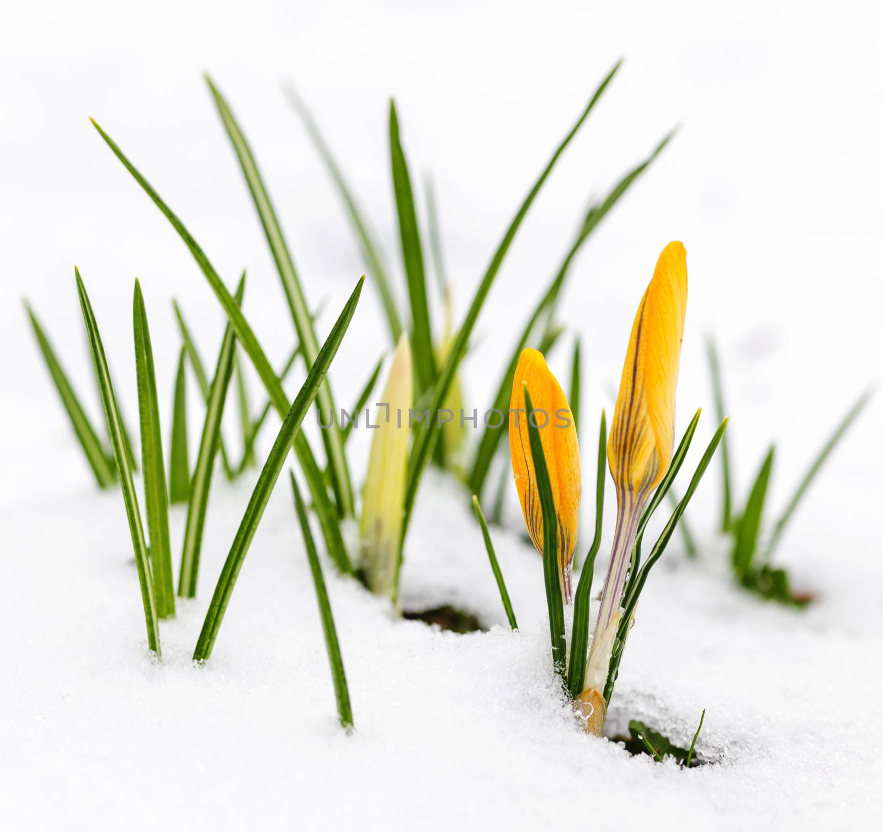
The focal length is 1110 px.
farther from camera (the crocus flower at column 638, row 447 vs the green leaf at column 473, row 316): the green leaf
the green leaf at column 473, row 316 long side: 12 cm
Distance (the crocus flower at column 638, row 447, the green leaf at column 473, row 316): 7 cm
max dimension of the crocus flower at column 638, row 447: 8 cm
